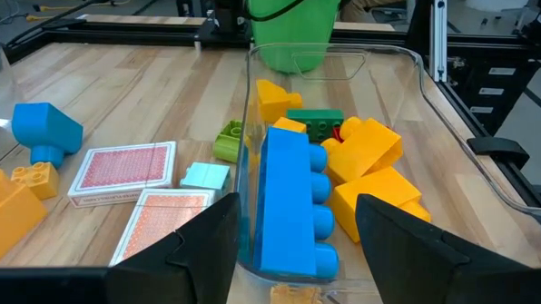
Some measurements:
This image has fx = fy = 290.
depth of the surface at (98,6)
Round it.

Estimated at 3.68 m.

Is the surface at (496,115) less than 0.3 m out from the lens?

No

